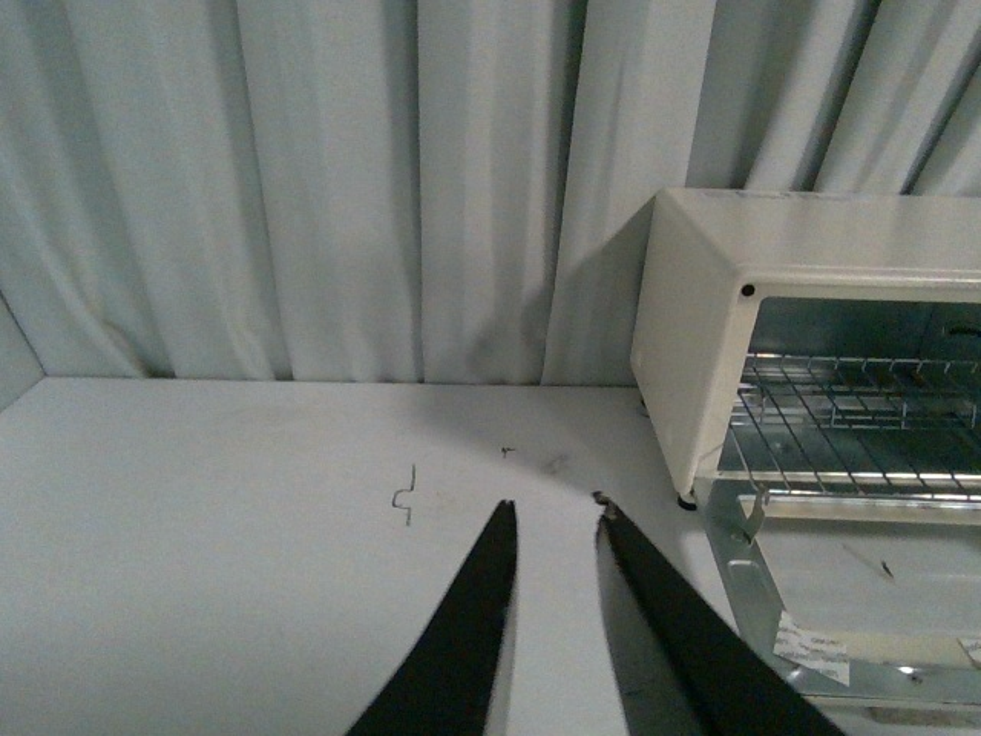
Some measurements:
end effector lateral offset to the oven at [690, 339] = right 0.13 m
the oven at [690, 339] distance along gripper axis = 0.30 m
